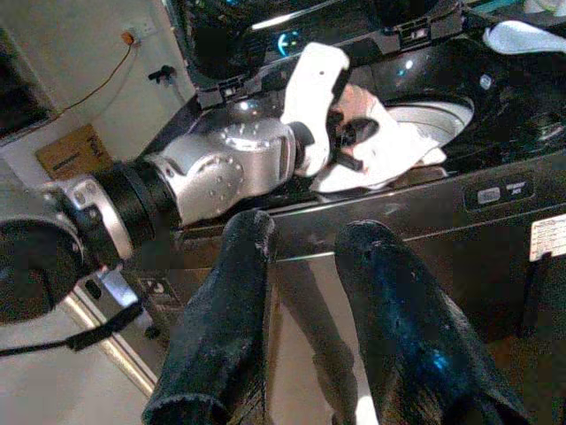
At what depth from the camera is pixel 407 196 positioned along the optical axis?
312 millimetres

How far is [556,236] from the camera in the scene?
320mm

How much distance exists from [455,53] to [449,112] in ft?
0.309

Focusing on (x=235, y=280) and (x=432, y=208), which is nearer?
(x=235, y=280)

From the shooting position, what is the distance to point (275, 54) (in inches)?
25.78

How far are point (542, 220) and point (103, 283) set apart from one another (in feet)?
1.721

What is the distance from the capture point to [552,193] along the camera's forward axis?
301mm

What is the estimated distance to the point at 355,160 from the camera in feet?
1.194

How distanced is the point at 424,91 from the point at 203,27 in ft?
1.332

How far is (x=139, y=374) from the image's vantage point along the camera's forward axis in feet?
1.815

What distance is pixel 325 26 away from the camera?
610mm

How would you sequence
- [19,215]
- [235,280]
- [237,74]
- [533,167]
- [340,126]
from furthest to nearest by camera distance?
1. [237,74]
2. [340,126]
3. [533,167]
4. [19,215]
5. [235,280]

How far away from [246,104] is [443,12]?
37.6 cm

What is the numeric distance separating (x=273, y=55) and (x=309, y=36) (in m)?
0.075

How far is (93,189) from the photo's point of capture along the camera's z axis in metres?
0.228

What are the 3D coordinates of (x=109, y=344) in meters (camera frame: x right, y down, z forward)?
(-0.247, 0.196, 0.518)

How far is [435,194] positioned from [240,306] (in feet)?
0.937

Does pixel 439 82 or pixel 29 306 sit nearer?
pixel 29 306

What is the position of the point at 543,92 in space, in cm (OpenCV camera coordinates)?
(26.9, -11.9, 35.6)

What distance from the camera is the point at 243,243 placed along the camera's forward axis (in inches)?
3.24

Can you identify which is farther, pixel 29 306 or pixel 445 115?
pixel 445 115

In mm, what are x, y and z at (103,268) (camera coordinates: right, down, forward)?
(-118, 39, 238)

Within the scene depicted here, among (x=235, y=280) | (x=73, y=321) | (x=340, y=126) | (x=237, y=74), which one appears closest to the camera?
(x=235, y=280)
